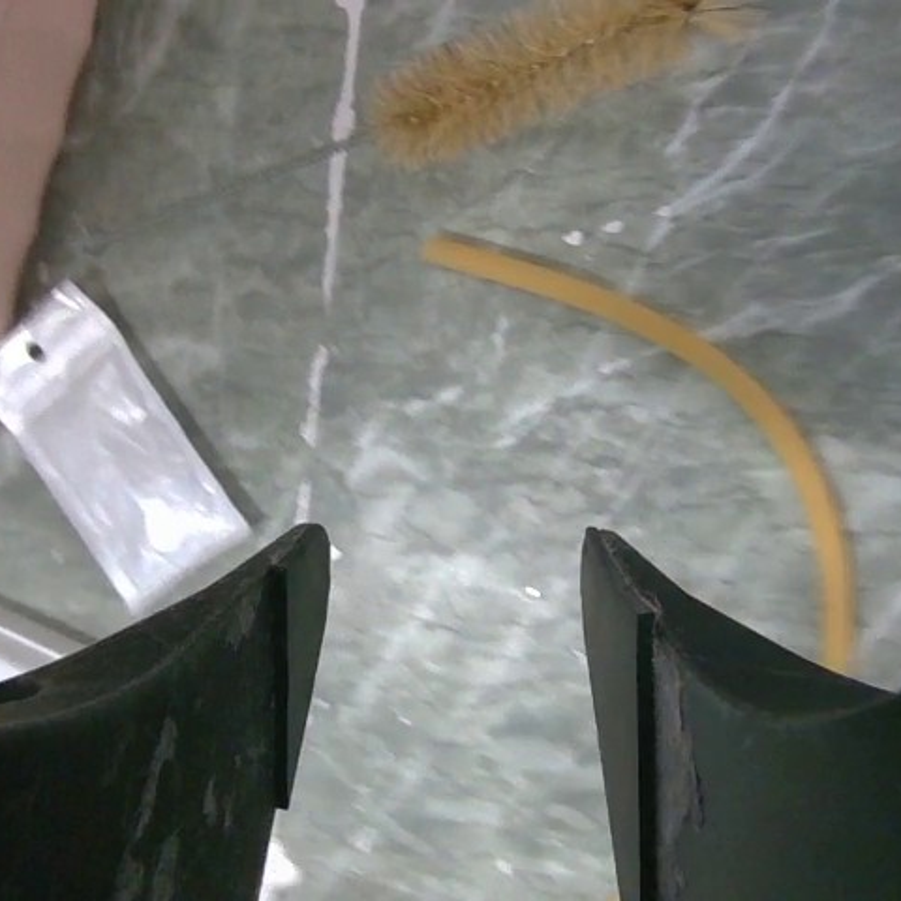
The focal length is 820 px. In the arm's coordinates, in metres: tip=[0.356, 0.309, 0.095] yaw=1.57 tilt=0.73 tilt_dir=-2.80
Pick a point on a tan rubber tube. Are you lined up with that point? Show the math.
Tan rubber tube: at (490, 263)
Where the gripper would land if lowered straight down: (554, 458)
Error right in the picture ≈ -0.017 m
Error up in the picture ≈ 0.053 m
Picture right, in the arm's axes = (cos(yaw), sin(yaw)) = (cos(1.57), sin(1.57)) = (0.001, 1.000)
Picture up, in the arm's axes = (-sin(yaw), cos(yaw)) = (-1.000, 0.001)
Move = error right × picture right + error up × picture up = -0.017 × (0.001, 1.000) + 0.053 × (-1.000, 0.001) = (-0.053, -0.017) m
Goal = tip + move = (0.356, 0.309) + (-0.053, -0.017) = (0.303, 0.292) m
Length of the move = √((-0.053)² + (-0.017)²) = 0.056 m
Lined up (within 0.02 m)? 0.056 ≥ 0.02, so no
